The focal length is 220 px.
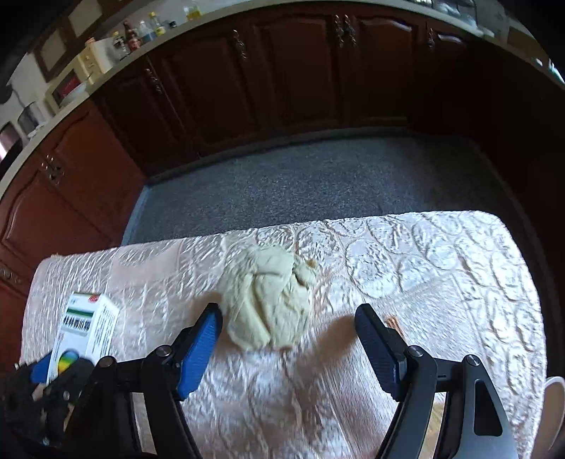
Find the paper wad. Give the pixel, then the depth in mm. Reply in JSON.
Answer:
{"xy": [270, 298], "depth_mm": 99}

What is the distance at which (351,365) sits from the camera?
10.6cm

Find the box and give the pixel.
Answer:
[85, 332]

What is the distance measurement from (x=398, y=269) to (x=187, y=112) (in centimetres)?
107.0

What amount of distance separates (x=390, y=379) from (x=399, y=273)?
0.254 feet

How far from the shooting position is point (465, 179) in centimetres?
77.9

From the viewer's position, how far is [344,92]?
780 mm

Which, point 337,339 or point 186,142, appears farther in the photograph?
point 186,142

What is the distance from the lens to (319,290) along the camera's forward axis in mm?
131

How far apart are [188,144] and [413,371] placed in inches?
47.26

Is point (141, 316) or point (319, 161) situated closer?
point (141, 316)

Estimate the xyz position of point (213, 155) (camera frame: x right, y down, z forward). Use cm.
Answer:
(-37.5, -50.3, 103.2)

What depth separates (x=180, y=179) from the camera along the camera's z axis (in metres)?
1.097

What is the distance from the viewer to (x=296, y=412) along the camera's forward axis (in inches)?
3.92

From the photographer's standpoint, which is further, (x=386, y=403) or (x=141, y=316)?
(x=141, y=316)

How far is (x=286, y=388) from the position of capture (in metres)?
0.108

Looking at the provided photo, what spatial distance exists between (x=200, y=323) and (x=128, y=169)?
49.31 inches

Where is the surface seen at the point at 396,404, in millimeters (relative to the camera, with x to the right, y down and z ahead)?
(64, 87, 89)

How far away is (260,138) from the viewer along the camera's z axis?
0.992 m
